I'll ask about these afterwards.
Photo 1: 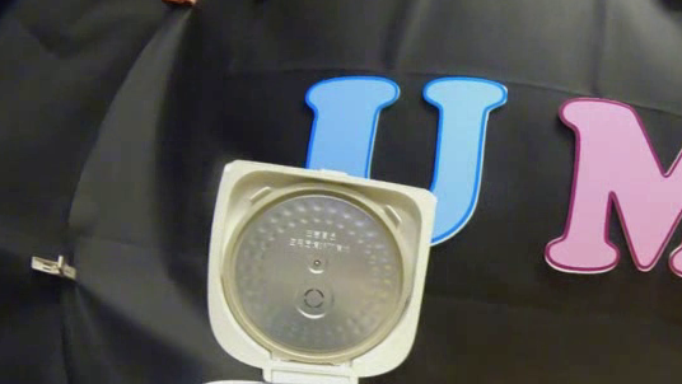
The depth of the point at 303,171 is 43.1 centimeters.
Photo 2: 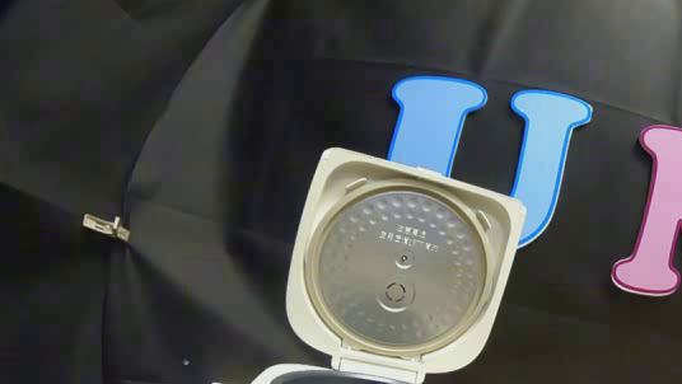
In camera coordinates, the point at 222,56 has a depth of 85.7 centimeters.
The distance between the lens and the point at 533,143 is 57.5 centimeters.
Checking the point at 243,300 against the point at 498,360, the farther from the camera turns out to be the point at 243,300.
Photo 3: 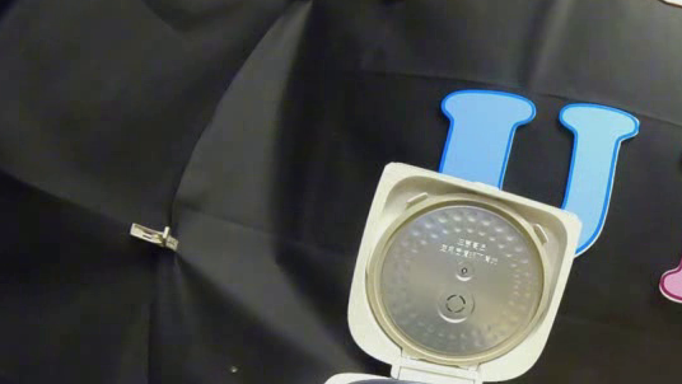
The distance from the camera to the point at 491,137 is 63.4 centimeters.
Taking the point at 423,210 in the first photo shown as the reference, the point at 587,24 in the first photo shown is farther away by 12.9 centimeters.
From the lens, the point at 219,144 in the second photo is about 82.5 centimeters away.
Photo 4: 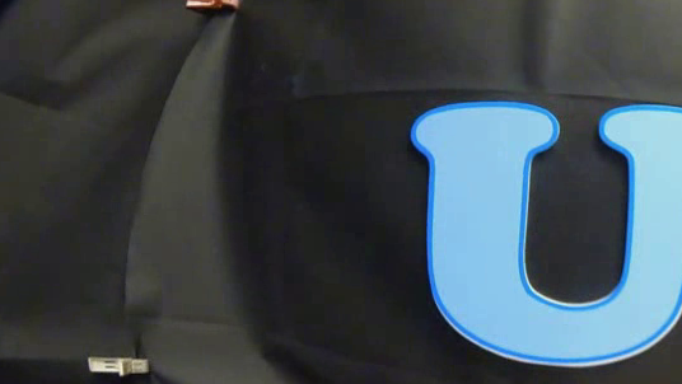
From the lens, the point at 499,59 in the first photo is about 60.2 centimeters away.
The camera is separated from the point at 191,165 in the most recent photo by 66.2 centimeters.
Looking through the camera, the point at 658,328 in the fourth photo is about 28.4 centimeters away.
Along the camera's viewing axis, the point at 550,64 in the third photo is 61.5 centimeters out.
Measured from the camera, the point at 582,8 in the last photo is 36.1 centimeters away.
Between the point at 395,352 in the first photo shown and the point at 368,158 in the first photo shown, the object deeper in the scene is the point at 368,158 in the first photo shown.
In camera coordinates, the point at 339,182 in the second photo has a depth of 43.1 centimeters.
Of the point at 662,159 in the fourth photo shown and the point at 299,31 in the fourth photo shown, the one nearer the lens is the point at 662,159 in the fourth photo shown.
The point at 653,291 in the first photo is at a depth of 45.5 centimeters.
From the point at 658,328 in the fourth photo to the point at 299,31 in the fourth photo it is 67.8 centimeters.
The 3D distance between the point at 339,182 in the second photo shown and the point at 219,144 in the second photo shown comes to 48.3 centimeters.
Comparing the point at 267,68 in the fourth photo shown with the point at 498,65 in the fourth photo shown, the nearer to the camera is the point at 498,65 in the fourth photo shown.
